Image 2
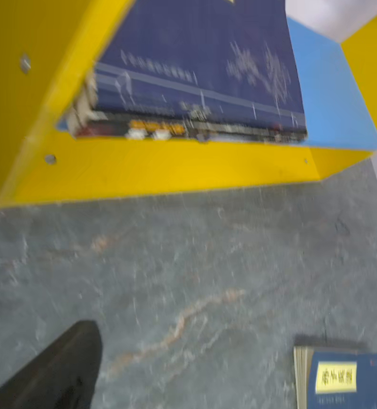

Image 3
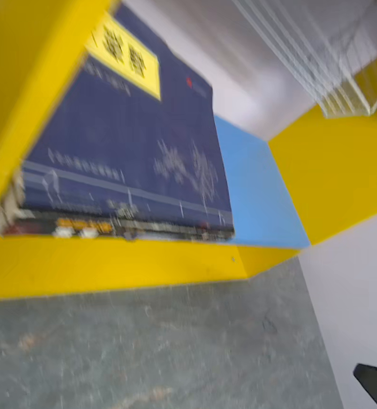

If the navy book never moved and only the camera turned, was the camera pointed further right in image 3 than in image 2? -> yes
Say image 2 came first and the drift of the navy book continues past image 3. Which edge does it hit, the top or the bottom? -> the bottom
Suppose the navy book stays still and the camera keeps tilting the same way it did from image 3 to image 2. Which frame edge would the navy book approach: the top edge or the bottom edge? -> the top edge
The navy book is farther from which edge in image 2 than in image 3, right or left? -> left
